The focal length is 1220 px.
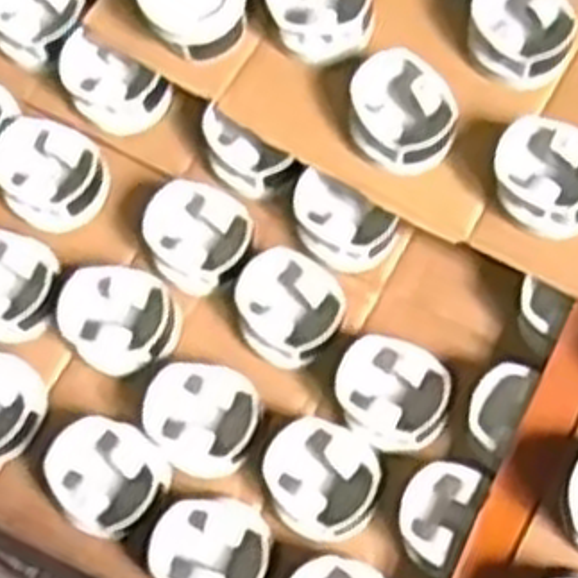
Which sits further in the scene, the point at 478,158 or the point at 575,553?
the point at 478,158

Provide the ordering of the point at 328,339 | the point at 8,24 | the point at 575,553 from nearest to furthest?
the point at 575,553, the point at 328,339, the point at 8,24

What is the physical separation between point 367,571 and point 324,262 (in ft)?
0.719

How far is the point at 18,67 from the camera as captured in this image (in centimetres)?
95.8

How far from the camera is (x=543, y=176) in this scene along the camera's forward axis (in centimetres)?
81.8

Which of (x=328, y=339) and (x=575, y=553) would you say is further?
(x=328, y=339)

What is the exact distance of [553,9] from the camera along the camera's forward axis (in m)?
0.851

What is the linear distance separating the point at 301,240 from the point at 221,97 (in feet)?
0.395

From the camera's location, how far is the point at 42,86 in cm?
96.0

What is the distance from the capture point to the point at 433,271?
88.9 centimetres

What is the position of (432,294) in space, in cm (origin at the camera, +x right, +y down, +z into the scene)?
(10.4, 0.4, 88.9)

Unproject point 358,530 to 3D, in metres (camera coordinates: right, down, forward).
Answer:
(0.047, 0.160, 0.826)

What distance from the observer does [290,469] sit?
83.7 cm

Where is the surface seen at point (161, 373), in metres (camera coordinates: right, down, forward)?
(-0.087, 0.057, 0.861)

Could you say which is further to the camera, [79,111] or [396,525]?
[79,111]

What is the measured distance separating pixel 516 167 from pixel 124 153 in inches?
11.88

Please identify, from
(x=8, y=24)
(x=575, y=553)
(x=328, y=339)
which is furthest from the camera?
(x=8, y=24)

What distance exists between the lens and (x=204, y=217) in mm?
897

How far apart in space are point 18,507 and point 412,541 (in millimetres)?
272

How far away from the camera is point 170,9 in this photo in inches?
34.12

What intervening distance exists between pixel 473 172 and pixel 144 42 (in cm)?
26.5

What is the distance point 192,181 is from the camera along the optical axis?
2.952 ft

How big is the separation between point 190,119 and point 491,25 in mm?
239
